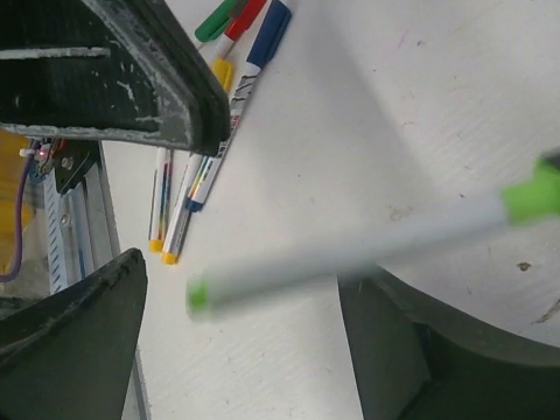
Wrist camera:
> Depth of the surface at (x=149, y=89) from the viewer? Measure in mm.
approximately 109 mm
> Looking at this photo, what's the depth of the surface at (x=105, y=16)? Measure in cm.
approximately 10.7 cm
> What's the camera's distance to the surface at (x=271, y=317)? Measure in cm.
approximately 23.7 cm
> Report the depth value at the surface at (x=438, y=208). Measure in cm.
approximately 19.3 cm
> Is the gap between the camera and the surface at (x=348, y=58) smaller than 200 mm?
nope
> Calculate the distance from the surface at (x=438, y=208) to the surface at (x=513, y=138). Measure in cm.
approximately 3.9 cm
